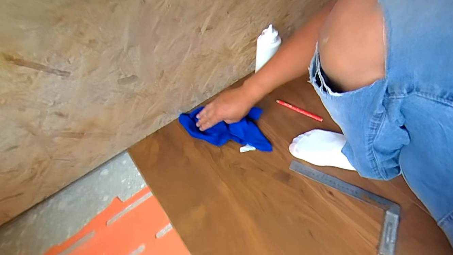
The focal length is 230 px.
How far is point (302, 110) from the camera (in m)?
0.67
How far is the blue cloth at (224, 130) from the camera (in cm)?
62.9
